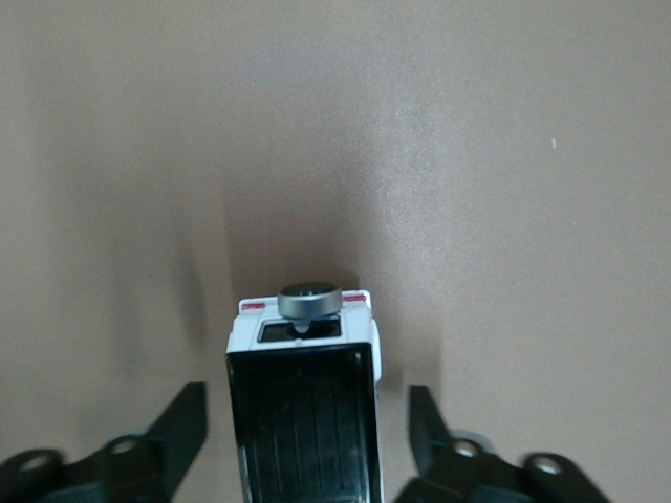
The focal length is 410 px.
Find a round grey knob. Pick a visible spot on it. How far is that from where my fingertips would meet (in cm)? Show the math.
Where the fingertips would meet: at (311, 400), depth ≈ 16.4 cm
Round grey knob: at (304, 301), depth ≈ 13.0 cm
Forward = object depth − fingertip depth = 13.0 − 16.4 = -3.4 cm
Right of the fingertips ≈ 0.0 cm
Down from the fingertips ≈ -4.4 cm
Distance = √(forward² + right² + down²) = √((-3.4)² + 0.0² + (-4.4)²) = 5.6 cm
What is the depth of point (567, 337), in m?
0.176
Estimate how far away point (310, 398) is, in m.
0.120
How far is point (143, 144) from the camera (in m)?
0.159
